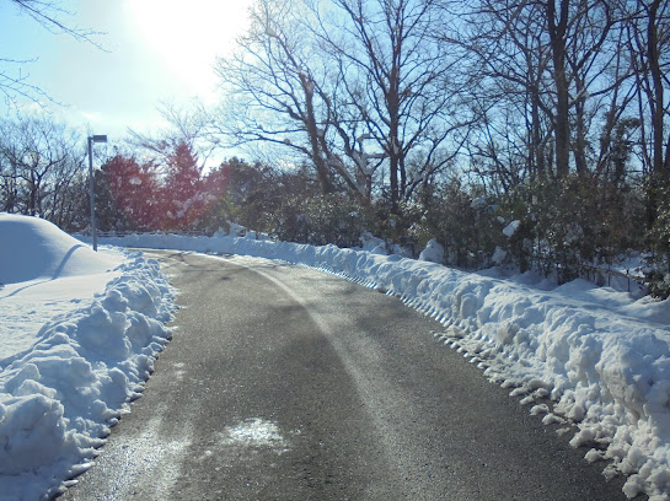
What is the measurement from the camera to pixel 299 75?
30658 millimetres

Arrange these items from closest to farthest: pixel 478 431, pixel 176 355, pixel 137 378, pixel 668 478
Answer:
pixel 668 478, pixel 478 431, pixel 137 378, pixel 176 355

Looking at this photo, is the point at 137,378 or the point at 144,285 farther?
the point at 144,285

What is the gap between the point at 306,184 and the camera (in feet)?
122

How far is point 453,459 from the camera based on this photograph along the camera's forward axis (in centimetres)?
381

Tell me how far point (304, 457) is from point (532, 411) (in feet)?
6.61

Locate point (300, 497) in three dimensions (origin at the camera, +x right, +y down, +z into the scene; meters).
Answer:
(-0.21, 1.51, 3.38)

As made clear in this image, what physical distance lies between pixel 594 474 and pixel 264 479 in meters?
2.14

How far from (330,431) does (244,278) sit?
10.6 meters

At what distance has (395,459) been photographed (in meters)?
3.84

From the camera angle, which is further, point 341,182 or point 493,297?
point 341,182

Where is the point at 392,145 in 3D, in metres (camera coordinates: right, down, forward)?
(2.98, -5.39, 28.57)

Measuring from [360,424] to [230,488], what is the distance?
131 cm

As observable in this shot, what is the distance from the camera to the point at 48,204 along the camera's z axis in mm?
50888

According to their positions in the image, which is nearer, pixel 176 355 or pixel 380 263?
pixel 176 355

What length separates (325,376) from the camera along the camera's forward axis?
5.80 meters

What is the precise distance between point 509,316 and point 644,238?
298 cm

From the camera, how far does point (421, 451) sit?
13.0ft

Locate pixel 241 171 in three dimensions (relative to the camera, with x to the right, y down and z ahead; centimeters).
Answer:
(-742, -631, 4477)

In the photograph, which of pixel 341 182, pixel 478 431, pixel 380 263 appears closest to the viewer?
pixel 478 431

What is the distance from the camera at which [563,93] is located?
15318 millimetres

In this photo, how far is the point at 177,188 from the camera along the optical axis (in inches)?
1864

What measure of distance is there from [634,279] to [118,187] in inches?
1827
